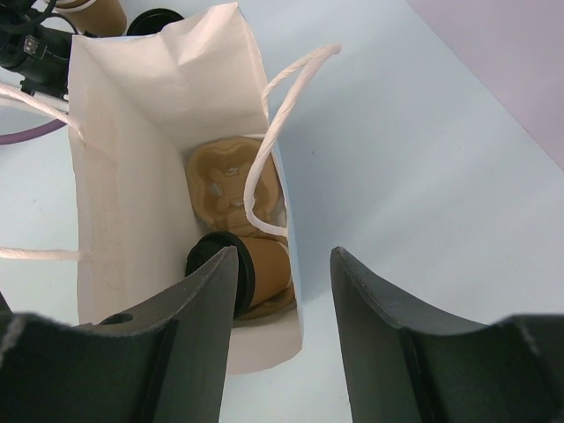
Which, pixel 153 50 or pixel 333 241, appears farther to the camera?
pixel 333 241

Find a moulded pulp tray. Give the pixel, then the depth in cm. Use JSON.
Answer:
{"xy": [225, 172], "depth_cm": 44.7}

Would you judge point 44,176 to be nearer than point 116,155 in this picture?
No

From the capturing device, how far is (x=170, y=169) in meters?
0.359

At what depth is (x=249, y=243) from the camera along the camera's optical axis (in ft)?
1.126

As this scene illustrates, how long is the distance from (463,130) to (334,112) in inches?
7.07

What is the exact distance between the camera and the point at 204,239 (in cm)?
34.2

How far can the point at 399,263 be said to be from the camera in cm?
44.1

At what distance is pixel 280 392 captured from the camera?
0.414 m

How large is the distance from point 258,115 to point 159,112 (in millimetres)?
99

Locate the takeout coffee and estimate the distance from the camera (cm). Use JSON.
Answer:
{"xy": [264, 275], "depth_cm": 34.1}

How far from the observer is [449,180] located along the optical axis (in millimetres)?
461

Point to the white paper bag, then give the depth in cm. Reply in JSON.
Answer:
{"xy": [132, 175], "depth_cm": 26.7}

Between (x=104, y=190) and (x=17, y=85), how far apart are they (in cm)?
42.3

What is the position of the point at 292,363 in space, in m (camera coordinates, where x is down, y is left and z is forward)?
(0.193, -0.011, 0.421)

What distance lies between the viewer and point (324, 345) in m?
0.423

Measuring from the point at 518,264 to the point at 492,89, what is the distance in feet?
0.793

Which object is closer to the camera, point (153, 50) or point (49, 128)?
point (153, 50)

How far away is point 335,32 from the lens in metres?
0.511

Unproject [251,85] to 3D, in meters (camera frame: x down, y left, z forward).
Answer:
(-0.101, 0.027, 0.291)
